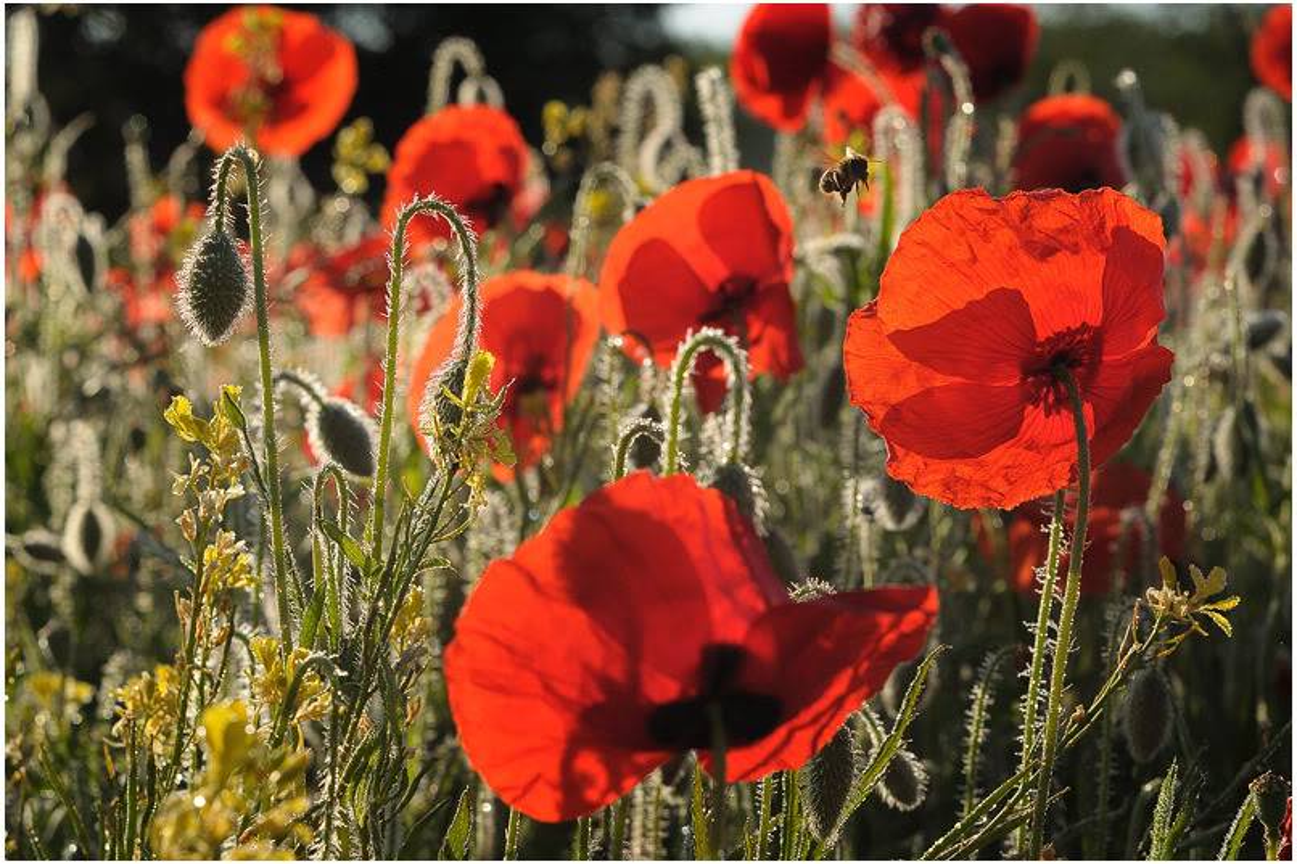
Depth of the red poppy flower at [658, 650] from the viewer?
Around 38.1 cm.
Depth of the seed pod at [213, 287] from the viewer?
Around 45.3 cm.
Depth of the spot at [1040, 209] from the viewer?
Around 42.9 cm.
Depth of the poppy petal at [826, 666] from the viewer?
Around 38.2 cm.
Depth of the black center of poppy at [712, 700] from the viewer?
Around 38.7 cm.
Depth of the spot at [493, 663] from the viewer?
Around 38.0 cm.
